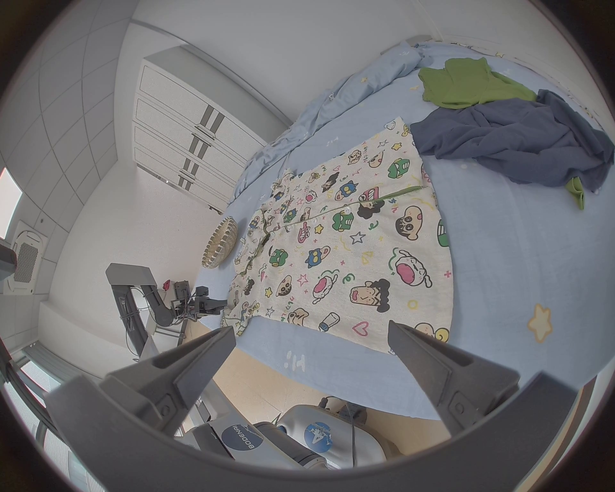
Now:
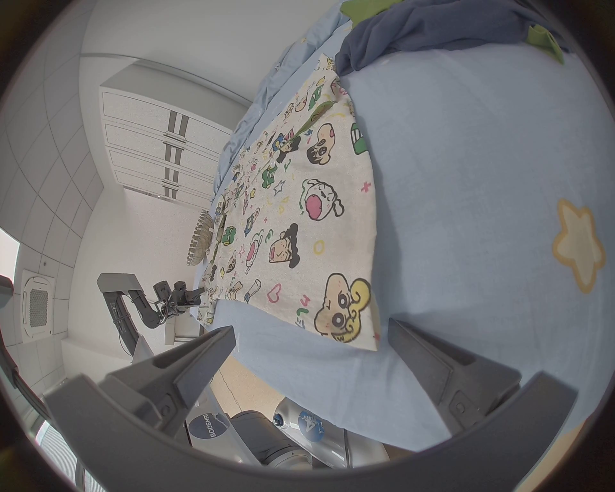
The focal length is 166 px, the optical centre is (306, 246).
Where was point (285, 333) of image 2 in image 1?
[372, 358]
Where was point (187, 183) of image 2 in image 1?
[205, 179]
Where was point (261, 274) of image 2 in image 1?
[338, 309]
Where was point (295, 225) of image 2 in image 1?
[385, 281]
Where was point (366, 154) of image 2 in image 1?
[448, 249]
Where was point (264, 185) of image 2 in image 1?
[335, 227]
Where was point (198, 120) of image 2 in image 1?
[233, 122]
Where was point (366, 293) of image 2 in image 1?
[447, 335]
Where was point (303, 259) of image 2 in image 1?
[394, 309]
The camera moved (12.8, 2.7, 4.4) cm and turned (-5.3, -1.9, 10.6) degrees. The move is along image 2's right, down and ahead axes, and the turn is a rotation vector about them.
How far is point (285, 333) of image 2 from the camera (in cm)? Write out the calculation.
In image 1: (372, 358)
Lens distortion: too large to triangulate
Estimated depth: about 13.7 cm
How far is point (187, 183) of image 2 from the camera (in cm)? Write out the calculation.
In image 1: (205, 179)
Lens distortion: too large to triangulate
Estimated depth: about 175.5 cm
